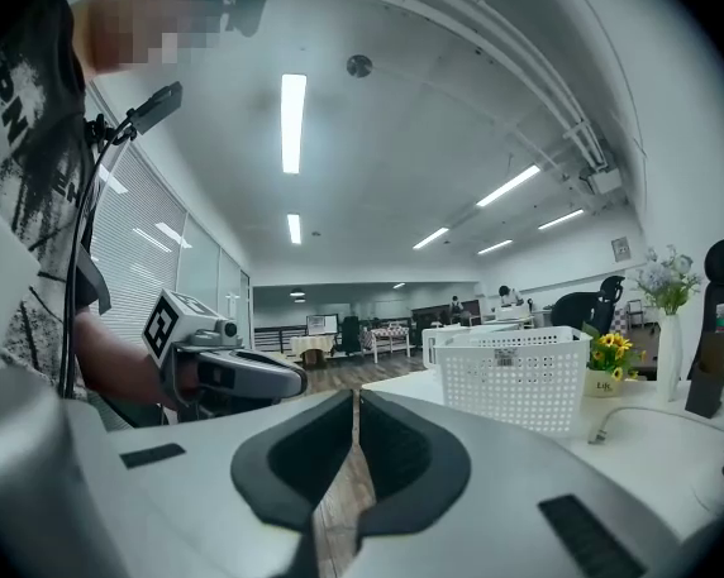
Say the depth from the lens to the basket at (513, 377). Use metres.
~0.32 meters.
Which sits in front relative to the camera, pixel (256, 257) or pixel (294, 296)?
Pixel (256, 257).
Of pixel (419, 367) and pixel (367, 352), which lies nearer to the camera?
Pixel (419, 367).
